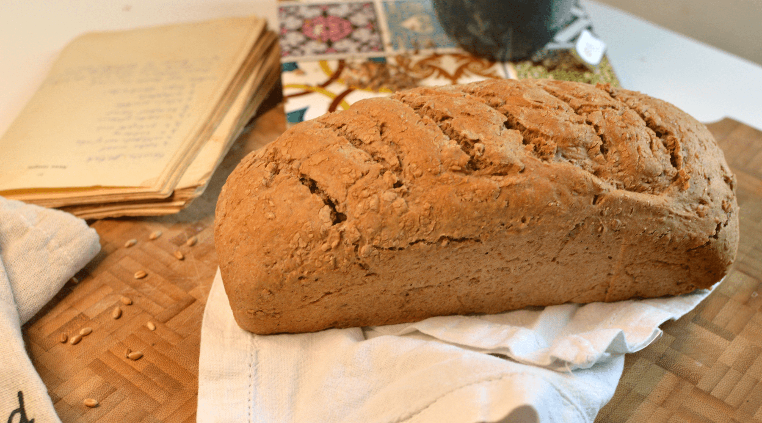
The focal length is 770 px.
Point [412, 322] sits 17.0 inches from the camera.
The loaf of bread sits 15.0 inches from the camera.
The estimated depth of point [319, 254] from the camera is 15.1 inches.
